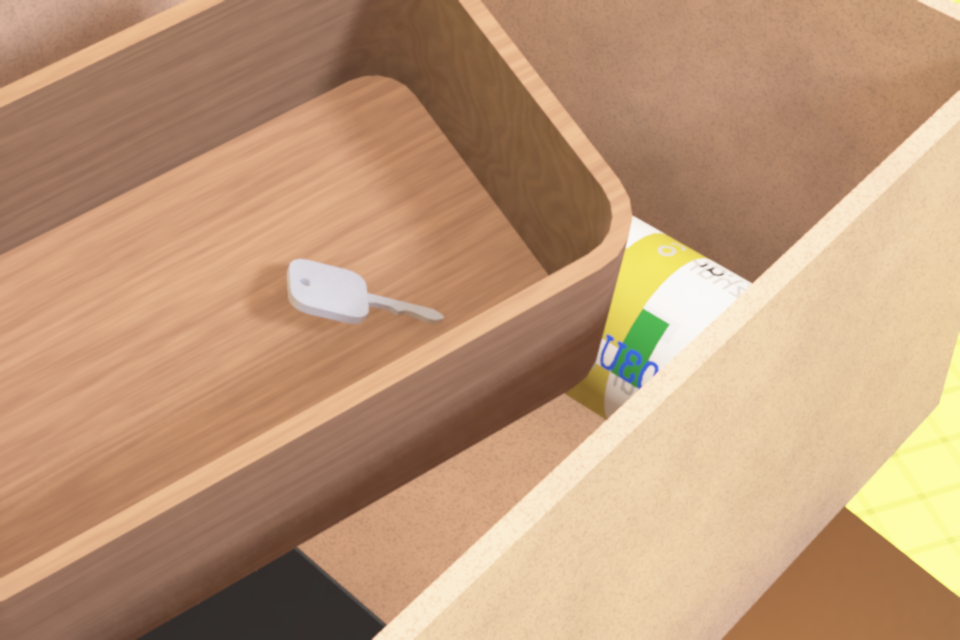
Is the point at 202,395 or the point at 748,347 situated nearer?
the point at 748,347

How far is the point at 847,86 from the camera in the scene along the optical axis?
2.276 feet

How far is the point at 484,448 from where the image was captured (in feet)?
2.422

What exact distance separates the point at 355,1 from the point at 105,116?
0.089 metres

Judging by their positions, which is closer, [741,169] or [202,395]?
[202,395]

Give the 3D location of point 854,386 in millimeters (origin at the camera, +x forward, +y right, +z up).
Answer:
(663, 121, -21)

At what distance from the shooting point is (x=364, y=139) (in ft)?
2.235

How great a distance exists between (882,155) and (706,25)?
0.254 ft

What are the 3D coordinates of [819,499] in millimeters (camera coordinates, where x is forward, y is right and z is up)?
(696, 115, -61)

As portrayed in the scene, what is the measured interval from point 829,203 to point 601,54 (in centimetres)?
10.4

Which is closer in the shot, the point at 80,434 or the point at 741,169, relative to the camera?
the point at 80,434

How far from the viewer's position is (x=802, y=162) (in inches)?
28.67

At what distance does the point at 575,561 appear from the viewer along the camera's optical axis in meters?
0.539

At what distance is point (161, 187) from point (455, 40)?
0.363 feet

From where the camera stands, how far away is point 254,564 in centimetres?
60.8

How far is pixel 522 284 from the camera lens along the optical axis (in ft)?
2.166

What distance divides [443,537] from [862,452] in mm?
148

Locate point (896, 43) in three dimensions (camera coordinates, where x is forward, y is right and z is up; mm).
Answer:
(669, 136, 90)

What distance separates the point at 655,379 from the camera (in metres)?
0.538

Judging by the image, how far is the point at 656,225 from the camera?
2.629ft

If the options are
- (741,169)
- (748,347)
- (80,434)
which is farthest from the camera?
(741,169)

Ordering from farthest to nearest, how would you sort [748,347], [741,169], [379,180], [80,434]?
1. [741,169]
2. [379,180]
3. [80,434]
4. [748,347]

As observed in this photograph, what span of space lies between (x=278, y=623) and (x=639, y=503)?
168 mm
